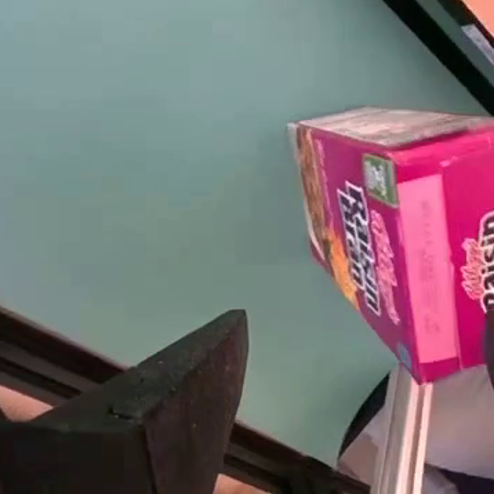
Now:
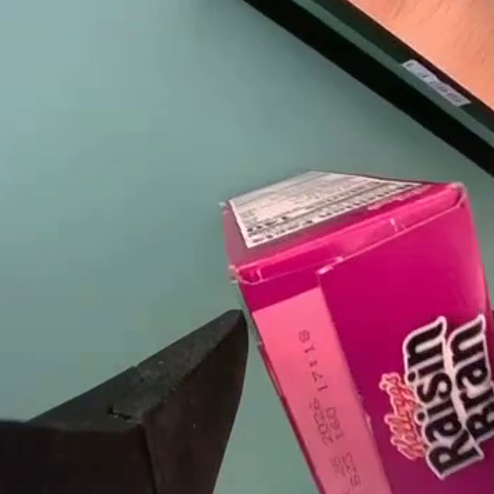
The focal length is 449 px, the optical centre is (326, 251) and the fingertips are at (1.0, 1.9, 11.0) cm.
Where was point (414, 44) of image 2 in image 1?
[476, 12]
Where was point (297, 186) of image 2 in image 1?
[370, 116]
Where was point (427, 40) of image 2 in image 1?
[487, 11]
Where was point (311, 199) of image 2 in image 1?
[400, 123]
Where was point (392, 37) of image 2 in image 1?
[462, 4]
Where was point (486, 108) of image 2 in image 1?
out of view
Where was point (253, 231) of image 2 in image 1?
[369, 138]
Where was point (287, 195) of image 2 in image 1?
[368, 121]
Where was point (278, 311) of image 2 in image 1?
[413, 185]
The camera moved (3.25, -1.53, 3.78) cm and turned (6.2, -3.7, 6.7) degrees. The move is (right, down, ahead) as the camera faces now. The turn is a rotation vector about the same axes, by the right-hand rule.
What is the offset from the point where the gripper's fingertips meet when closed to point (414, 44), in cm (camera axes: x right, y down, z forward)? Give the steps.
Same point in image 1: (476, 12)
Lens distortion: small
Without the rotation = (476, 12) rotated by (-6.2, 3.7, -6.7) degrees = (475, 50)
Shift in x = 475 − 414 = 61 px
Pixels from centre = 475 − 326 = 149 px
Depth = (focal length × move right − pixels from centre × move ahead) ÷ shift = (449 × 3.25 − 149 × 3.78) ÷ 61 = (1459.25 − 563.22) ÷ 61 = 896.03 ÷ 61 = 14.7 cm
Right of the camera = (x − centre x) × depth ÷ focal length = (414 − 326) × 14.7 ÷ 449 = 2.9 cm
Down from the camera = (y − centre y) × depth ÷ focal length = (44 − 251) × 14.7 ÷ 449 = -6.8 cm
From the fingertips = (right, down, depth) − fingertips = (2.9, -6.8, 14.7) − (1.0, 1.9, 11.0) = (1.9, -8.7, 3.7) cm
Between the fingers? no
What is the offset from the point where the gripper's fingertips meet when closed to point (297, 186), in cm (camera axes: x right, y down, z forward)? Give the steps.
Same point in image 1: (370, 116)
Lens distortion: small
Without the rotation = (370, 116) rotated by (-6.2, 3.7, -6.7) degrees = (385, 161)
Shift in x = 385 − 297 = 88 px
Pixels from centre = 385 − 326 = 59 px
Depth = (focal length × move right − pixels from centre × move ahead) ÷ shift = (449 × 3.25 − 59 × 3.78) ÷ 88 = (1459.25 − 223.02) ÷ 88 = 1236.23 ÷ 88 = 14.0 cm
Right of the camera = (x − centre x) × depth ÷ focal length = (297 − 326) × 14.0 ÷ 449 = -0.9 cm
Down from the camera = (y − centre y) × depth ÷ focal length = (186 − 251) × 14.0 ÷ 449 = -2.0 cm
From the fingertips = (right, down, depth) − fingertips = (-0.9, -2.0, 14.0) − (1.0, 1.9, 11.0) = (-1.9, -3.9, 3.0) cm
Between the fingers? no
